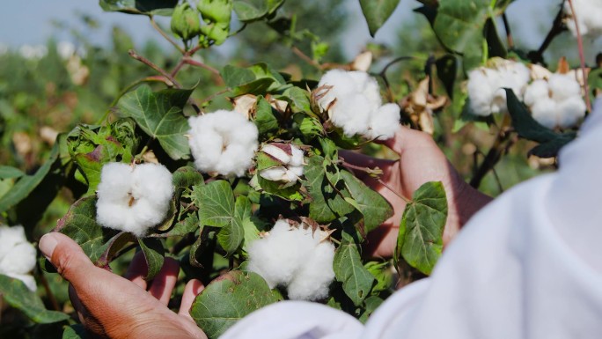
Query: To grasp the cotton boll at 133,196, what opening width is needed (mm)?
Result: 68 millimetres
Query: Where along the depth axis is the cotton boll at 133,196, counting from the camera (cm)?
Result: 84.5 centimetres
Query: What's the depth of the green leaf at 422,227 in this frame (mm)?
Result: 925 millimetres
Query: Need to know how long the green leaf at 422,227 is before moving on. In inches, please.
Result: 3.2 inches
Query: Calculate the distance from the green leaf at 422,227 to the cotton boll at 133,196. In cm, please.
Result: 27.2 centimetres
